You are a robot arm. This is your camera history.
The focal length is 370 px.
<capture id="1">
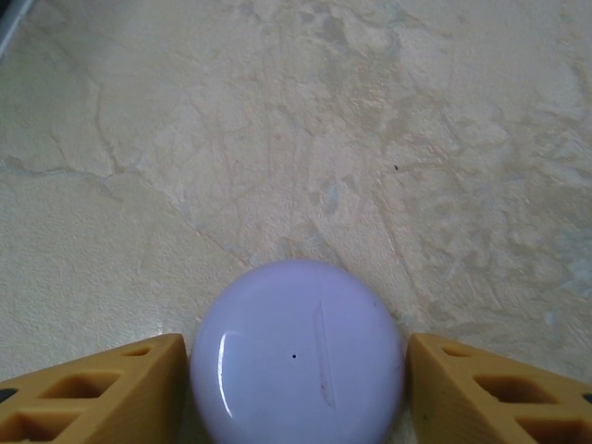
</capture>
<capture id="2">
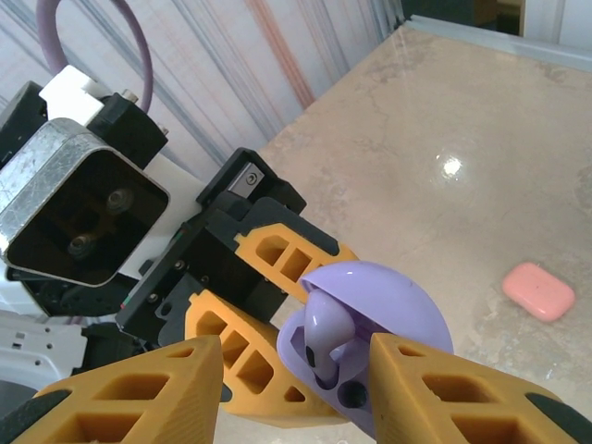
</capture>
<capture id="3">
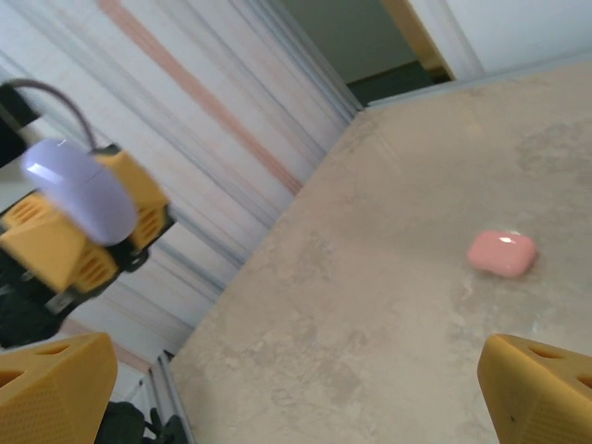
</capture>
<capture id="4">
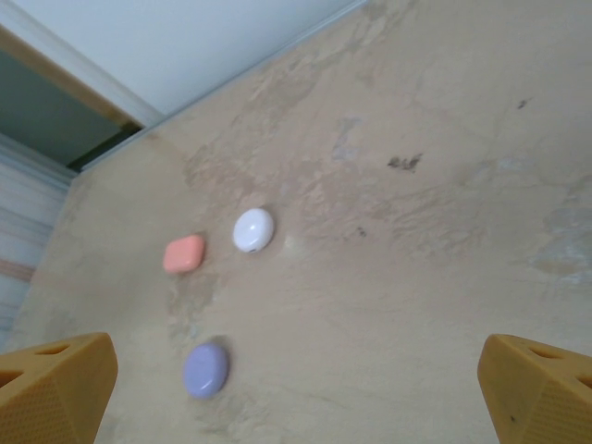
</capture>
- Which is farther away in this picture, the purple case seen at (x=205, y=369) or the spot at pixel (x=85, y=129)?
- The spot at pixel (x=85, y=129).
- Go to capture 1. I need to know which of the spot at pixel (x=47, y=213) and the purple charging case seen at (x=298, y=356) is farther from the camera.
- The spot at pixel (x=47, y=213).
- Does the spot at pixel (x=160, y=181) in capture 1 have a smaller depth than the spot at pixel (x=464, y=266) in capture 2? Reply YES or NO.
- YES.
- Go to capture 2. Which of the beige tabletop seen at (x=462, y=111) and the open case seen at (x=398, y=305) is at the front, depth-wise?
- The open case.
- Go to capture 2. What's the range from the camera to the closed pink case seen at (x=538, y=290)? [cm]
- 36.9 centimeters.
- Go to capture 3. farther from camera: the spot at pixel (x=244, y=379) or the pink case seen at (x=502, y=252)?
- The spot at pixel (x=244, y=379).
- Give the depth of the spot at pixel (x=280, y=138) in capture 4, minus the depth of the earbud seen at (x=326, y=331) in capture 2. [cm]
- 35.5 centimeters.
